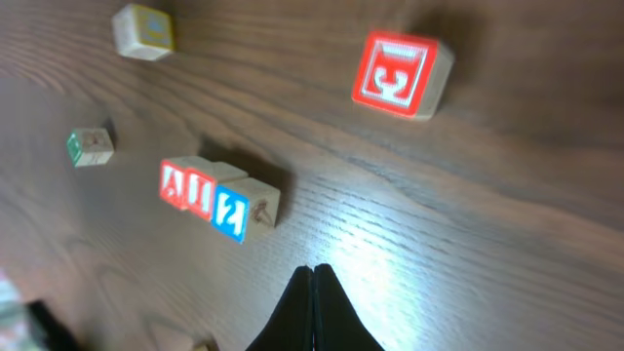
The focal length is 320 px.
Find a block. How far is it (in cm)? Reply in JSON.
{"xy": [406, 63], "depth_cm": 12.4}
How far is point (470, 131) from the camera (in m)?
0.14
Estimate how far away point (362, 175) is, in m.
0.17
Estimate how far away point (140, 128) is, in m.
0.30
